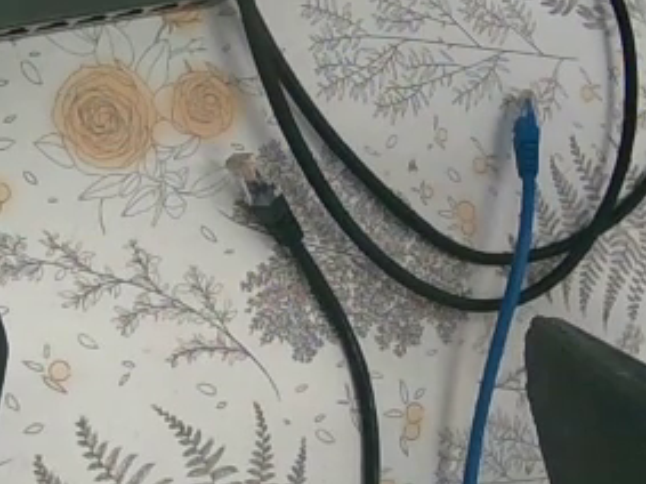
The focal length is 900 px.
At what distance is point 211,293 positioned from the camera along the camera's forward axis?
13.61 inches

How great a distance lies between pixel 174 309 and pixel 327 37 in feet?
0.44

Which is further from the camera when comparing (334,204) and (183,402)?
(334,204)

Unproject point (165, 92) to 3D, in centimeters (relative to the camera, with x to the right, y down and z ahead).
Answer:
(-6.0, -5.7, 33.7)

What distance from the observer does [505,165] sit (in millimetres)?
439

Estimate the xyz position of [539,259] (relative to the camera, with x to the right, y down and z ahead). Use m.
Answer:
(0.105, 0.008, 0.443)

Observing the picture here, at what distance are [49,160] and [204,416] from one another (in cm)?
11.3

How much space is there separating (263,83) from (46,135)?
0.09 m

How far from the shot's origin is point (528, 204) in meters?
0.42

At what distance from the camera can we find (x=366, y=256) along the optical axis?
388 millimetres

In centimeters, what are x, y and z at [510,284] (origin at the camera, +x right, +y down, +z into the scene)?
(8.6, 1.9, 41.9)

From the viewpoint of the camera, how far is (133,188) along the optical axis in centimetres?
32.9

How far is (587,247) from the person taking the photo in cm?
45.3

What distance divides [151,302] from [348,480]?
118 millimetres

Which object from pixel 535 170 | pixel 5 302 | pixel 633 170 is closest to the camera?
pixel 5 302

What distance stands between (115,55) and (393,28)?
0.14 metres

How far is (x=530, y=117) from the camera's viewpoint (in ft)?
1.41

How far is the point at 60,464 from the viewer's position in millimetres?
310

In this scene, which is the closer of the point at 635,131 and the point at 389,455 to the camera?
the point at 389,455

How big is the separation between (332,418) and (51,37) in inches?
7.41

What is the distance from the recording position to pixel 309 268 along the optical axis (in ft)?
1.19

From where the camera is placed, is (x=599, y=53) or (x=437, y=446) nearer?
(x=437, y=446)

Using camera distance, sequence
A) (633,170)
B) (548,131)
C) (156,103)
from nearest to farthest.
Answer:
(156,103), (548,131), (633,170)
